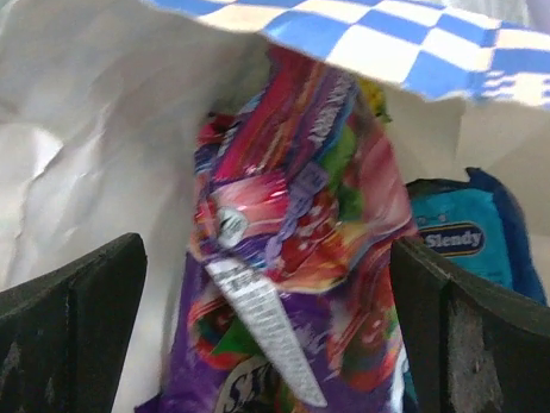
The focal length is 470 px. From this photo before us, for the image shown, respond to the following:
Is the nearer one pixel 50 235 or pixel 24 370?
pixel 24 370

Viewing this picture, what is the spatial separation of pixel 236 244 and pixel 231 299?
19 millimetres

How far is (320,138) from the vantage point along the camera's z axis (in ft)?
0.455

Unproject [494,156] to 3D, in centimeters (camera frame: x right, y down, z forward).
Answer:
(15.2, -3.5, 31.9)

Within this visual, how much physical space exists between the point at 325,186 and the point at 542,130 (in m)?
0.229

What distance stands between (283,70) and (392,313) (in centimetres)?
8.8

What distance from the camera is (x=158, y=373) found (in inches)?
8.51

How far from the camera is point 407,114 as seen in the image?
31.8 cm

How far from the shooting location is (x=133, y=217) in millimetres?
200

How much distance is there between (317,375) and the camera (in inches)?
5.85

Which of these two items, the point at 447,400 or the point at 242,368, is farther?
the point at 242,368

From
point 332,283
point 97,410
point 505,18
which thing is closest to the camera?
point 97,410

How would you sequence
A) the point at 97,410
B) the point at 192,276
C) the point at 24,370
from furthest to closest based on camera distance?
the point at 192,276
the point at 97,410
the point at 24,370

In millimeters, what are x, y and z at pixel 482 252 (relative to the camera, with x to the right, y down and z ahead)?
(93, 21, 207)

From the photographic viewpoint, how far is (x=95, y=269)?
0.113 m

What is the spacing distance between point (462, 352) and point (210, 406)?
0.147 m

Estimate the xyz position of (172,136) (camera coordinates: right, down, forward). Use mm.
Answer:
(-42, -29, 193)

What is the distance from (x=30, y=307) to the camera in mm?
88

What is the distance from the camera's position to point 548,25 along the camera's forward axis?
49.1 centimetres

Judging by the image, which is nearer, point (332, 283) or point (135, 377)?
point (332, 283)

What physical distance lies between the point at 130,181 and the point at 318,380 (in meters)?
0.106

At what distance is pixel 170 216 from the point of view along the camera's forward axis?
0.694 ft

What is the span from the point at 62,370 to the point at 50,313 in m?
0.014
